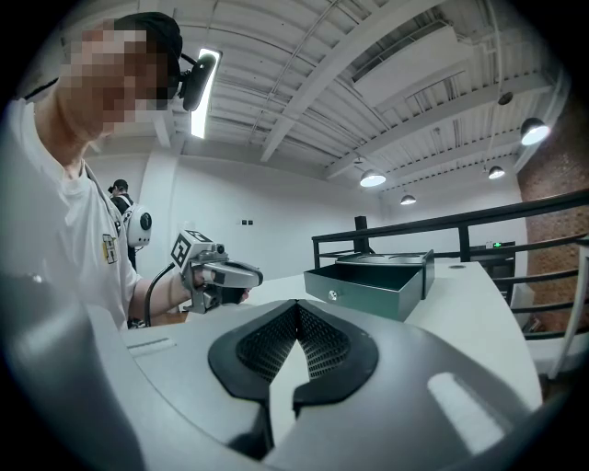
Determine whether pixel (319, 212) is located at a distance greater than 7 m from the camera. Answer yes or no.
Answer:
No.
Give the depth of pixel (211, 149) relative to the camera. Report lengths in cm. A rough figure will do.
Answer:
230 cm.
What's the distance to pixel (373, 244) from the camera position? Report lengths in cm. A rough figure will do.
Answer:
443 cm.
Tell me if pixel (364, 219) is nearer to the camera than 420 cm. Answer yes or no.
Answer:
Yes.
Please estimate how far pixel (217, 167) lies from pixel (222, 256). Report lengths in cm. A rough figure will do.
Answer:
285 cm.
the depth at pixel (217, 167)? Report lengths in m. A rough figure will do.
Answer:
2.39 m.
